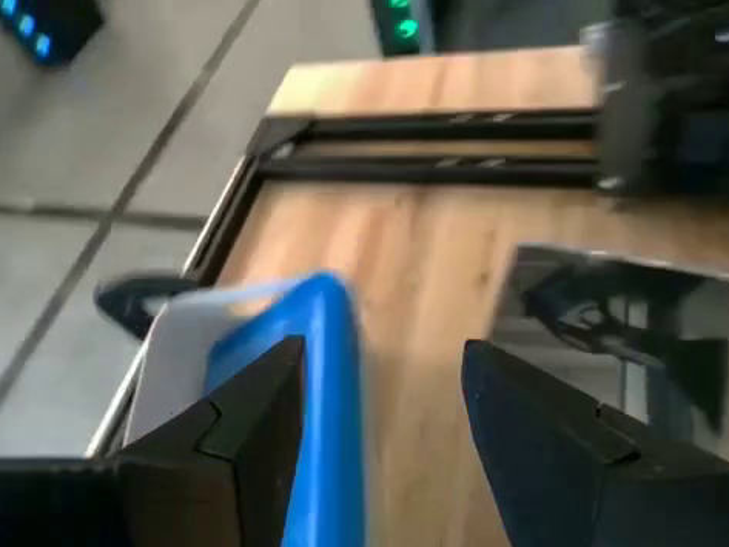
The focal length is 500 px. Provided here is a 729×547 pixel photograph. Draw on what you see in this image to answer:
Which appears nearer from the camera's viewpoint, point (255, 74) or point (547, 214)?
point (547, 214)

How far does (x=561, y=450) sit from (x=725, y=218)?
1.231ft

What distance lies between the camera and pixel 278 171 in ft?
1.621

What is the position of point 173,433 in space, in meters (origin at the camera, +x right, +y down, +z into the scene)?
(-0.025, 0.021, 0.064)

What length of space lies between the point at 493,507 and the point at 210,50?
101.63 inches

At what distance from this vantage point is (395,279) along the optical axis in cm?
40.3

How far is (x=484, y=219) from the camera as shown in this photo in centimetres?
41.5

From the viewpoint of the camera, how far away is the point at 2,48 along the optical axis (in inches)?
114.69

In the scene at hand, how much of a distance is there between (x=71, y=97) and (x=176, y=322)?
2728 mm

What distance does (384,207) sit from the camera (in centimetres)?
45.0

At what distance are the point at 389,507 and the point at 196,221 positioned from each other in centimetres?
158.6

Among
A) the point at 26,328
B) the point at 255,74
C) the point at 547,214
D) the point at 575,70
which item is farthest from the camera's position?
the point at 255,74

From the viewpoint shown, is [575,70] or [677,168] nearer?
[677,168]

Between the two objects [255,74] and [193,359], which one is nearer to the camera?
[193,359]

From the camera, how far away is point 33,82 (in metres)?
2.686

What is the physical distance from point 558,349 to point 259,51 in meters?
2.286

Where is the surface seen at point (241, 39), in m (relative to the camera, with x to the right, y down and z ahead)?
(-0.594, -1.125, 2.376)

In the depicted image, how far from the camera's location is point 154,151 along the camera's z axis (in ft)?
6.686

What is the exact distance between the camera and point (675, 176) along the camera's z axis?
14.46 inches

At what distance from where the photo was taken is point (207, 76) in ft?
7.453

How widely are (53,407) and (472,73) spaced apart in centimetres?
148.8

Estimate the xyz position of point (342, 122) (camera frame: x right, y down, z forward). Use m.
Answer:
(-0.022, -0.152, 0.502)

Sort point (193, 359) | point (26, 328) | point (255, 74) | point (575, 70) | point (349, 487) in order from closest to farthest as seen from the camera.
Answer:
point (349, 487), point (193, 359), point (575, 70), point (26, 328), point (255, 74)
